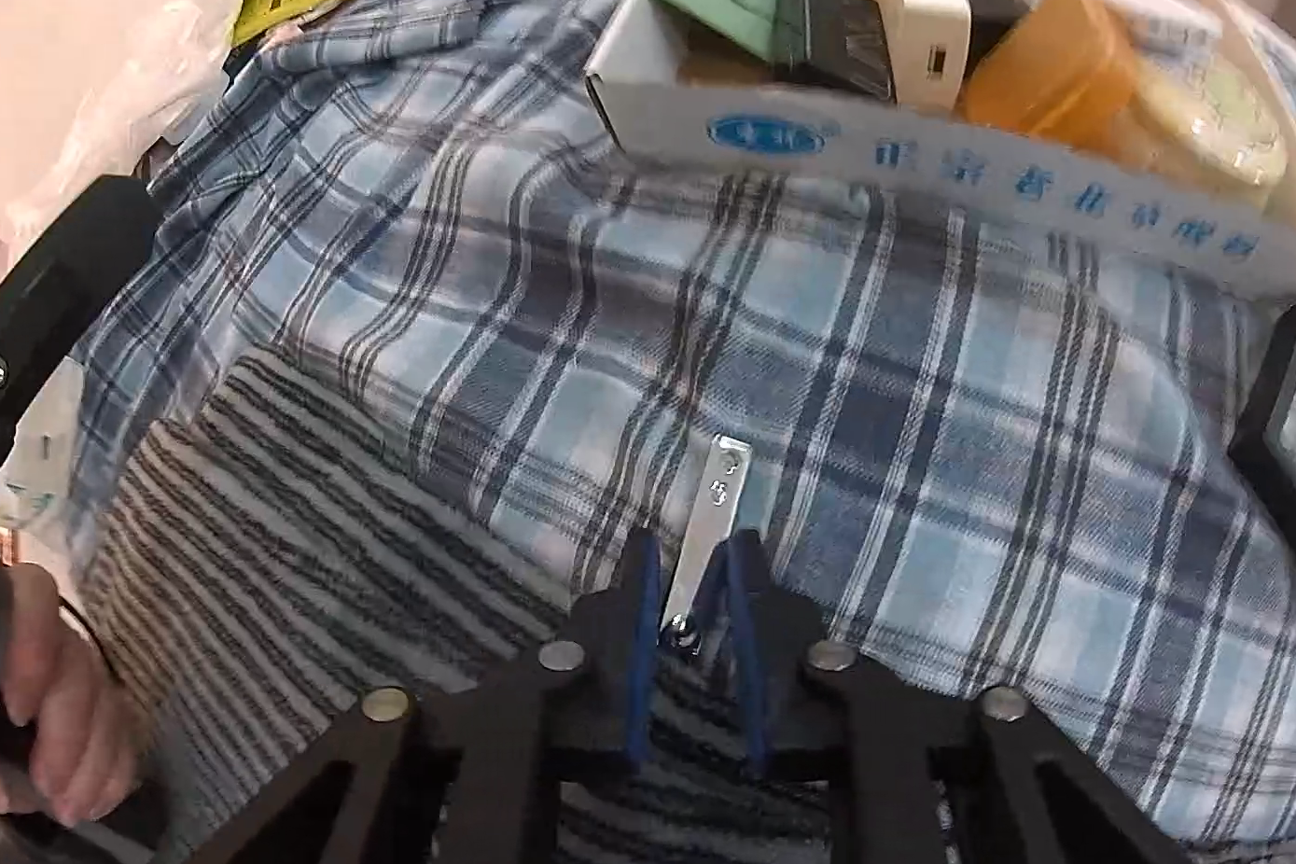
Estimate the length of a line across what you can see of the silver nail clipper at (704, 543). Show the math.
Actual span ~ 5.0 cm
Edge pixels: (675, 648), (735, 438)
Span in the image = sqrt((735 - 675)**2 + (648 - 438)**2) = 218 px
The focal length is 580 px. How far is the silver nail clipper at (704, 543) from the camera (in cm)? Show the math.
Depth = focal length * actual span / span in the image = 580 * 5.0 / 218 = 13.3 cm
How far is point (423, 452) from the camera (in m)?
0.15
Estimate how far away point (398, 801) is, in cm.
5.0
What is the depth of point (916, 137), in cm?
12.2
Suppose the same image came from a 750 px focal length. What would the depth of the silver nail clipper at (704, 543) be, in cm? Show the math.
Depth = focal length * actual span / span in the image = 750 * 5.0 / 218 = 17.2 cm
